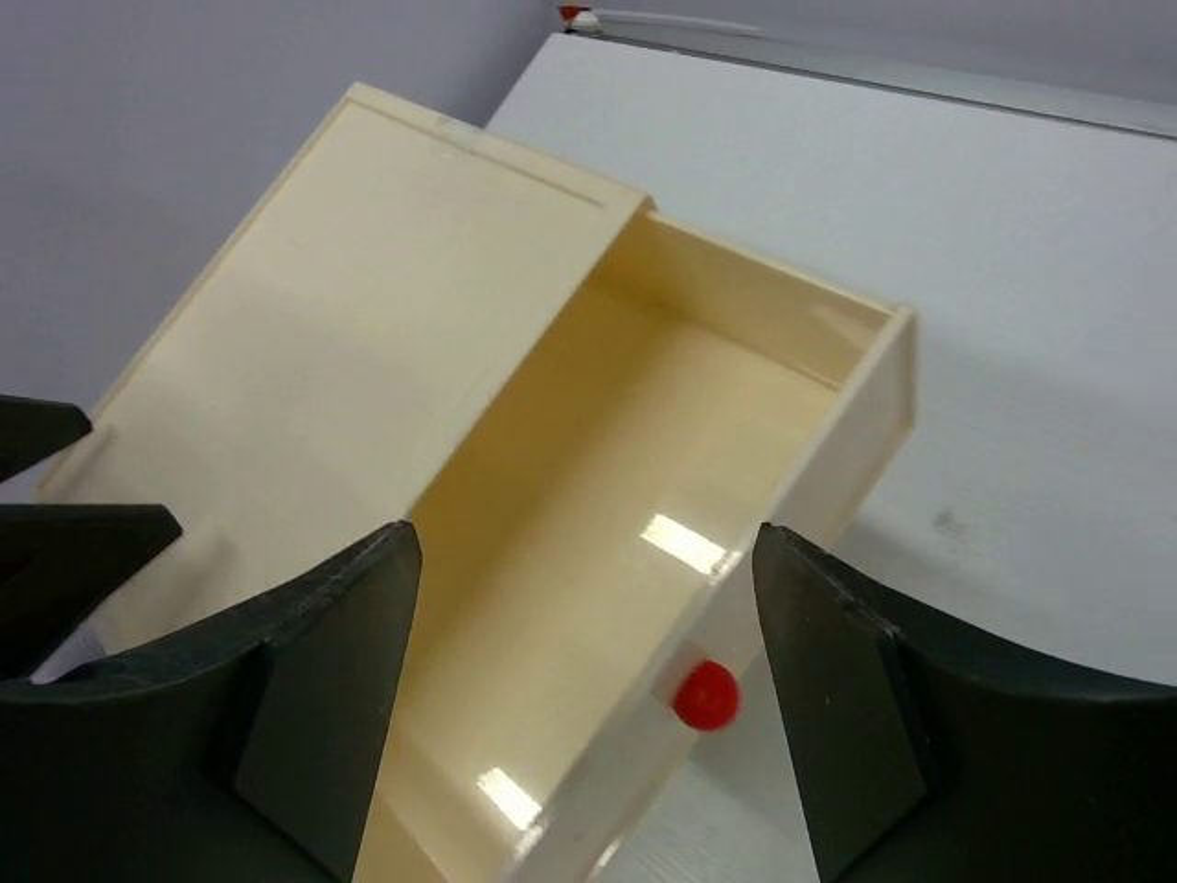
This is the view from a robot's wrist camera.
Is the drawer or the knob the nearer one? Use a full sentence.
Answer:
Of the two, the drawer and the knob, the one nearest the camera is the knob.
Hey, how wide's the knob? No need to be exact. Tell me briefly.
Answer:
Width-wise, the knob comes in at 2 centimetres.
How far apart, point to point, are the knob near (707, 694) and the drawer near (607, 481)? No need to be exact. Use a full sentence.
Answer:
The distance from the knob to the drawer is 10 centimetres.
